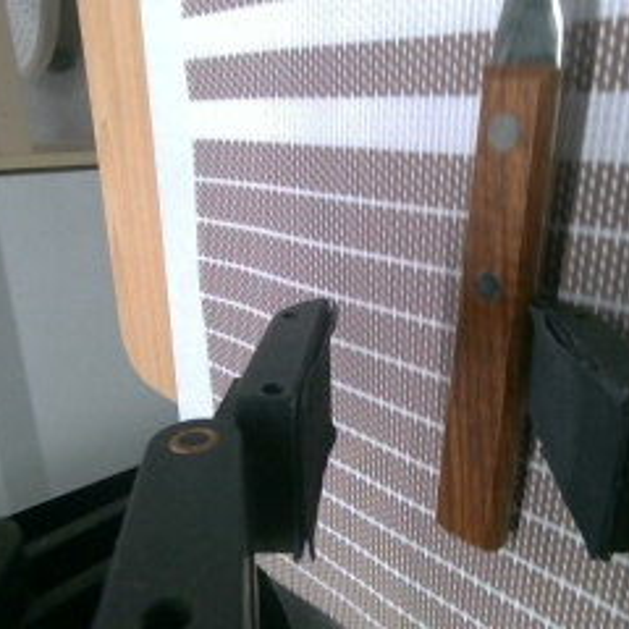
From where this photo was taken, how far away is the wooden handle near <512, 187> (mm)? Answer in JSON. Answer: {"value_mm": 87}
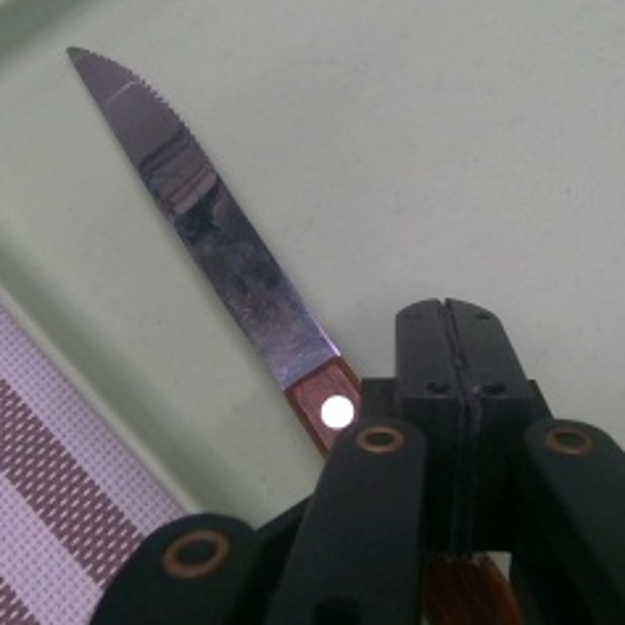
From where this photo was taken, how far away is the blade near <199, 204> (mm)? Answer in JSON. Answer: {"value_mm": 129}
